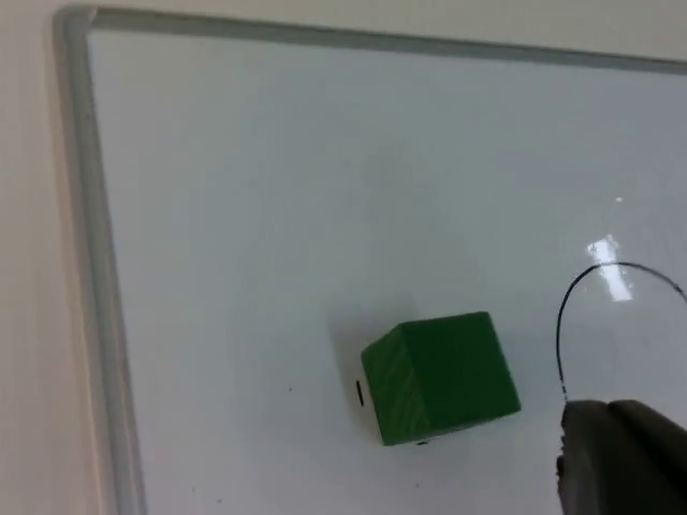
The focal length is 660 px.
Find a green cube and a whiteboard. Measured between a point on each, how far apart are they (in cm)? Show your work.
Green cube: pixel (437, 374), depth ≈ 28.9 cm
Whiteboard: pixel (296, 192), depth ≈ 36.3 cm
Offset across the image ≈ 11.1 cm
Depth offset = 36.3 - 28.9 = 7.4 cm
Distance = √(offset across the image² + depth offset²) = √(11.1² + 7.4²) = 13.3 cm
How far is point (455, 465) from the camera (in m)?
0.328
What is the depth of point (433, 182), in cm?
40.5
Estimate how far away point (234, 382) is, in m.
0.304
